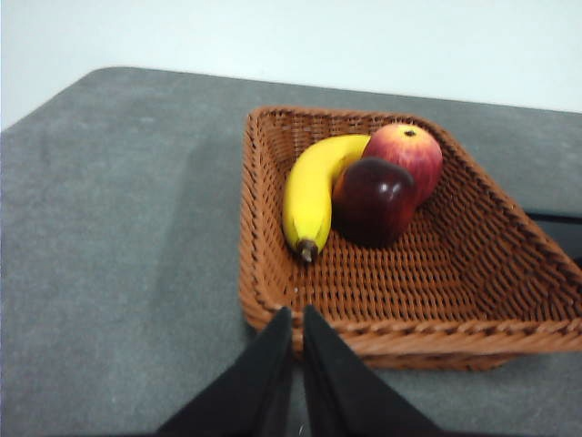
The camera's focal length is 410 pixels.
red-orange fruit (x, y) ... (409,150)
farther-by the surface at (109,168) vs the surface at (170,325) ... 147 mm
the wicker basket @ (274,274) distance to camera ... 239 mm
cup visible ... Nope
